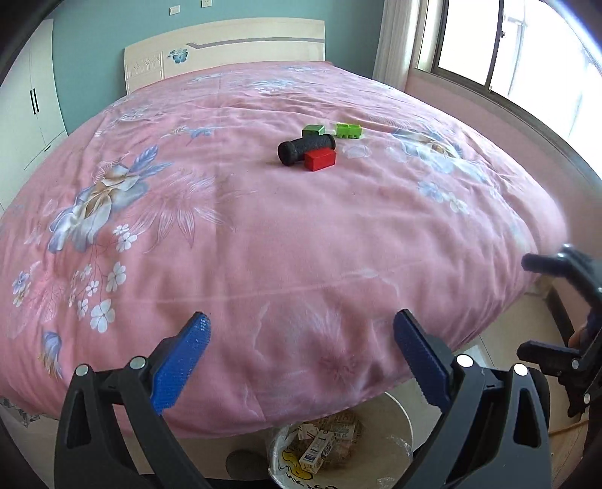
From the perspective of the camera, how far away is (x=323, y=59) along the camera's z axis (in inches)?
61.82

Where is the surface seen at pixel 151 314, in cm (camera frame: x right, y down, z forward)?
(-11.8, 5.0, 14.5)

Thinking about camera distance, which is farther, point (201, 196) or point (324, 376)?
point (201, 196)

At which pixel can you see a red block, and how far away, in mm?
(320, 159), 283 mm

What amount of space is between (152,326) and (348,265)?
0.164m

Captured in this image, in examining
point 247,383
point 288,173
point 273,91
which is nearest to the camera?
point 247,383

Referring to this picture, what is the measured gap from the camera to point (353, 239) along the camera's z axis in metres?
0.203

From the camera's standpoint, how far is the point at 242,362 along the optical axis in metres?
0.146

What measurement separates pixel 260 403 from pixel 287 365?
41mm

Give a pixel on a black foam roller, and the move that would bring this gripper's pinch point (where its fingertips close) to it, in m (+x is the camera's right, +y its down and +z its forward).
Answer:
(306, 148), offset (0.004, -0.171, 0.157)

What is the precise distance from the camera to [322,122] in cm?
41.6

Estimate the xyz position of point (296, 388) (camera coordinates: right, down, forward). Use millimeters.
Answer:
(-6, 107, 155)

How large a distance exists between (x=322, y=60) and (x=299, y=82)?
134.8cm

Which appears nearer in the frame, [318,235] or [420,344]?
[420,344]

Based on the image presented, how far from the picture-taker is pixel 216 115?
17.15 inches

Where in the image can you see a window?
(508, 49)

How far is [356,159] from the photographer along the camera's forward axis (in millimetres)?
308

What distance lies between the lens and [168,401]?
0.199 feet

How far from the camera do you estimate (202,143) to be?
0.330 meters

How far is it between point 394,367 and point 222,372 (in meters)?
0.154
